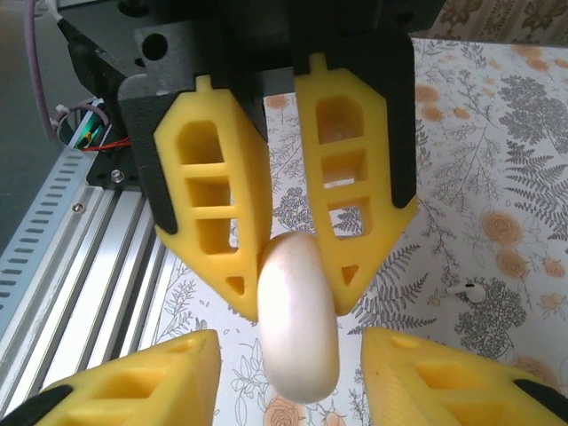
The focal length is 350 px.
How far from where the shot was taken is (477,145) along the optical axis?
16.45 inches

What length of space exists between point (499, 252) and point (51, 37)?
68.4 cm

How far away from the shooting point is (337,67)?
0.075 meters

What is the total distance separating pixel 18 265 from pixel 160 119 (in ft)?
1.099

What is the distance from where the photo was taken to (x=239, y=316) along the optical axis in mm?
297

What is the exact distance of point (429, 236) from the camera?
1.130ft

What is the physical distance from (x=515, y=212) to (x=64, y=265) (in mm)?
455

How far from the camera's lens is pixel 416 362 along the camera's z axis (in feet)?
0.231

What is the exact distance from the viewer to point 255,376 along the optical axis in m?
0.270

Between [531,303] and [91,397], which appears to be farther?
[531,303]

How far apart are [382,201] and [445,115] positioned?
42.7 centimetres

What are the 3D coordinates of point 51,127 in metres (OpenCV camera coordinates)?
(-0.233, -0.085, 0.339)

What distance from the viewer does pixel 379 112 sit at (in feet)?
0.254

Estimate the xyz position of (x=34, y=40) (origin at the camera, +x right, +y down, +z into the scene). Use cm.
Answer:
(-21.2, -14.5, 28.8)

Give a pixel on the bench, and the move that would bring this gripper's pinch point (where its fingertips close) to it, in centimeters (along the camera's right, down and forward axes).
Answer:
(497, 160), offset (24.7, -9.8, 31.2)

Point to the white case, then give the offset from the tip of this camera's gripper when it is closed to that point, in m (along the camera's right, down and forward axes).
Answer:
(297, 311), offset (0.001, -0.013, -0.013)

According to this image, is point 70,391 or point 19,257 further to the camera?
point 19,257

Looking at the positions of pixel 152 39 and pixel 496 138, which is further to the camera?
pixel 496 138

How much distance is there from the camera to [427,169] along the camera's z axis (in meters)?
0.394
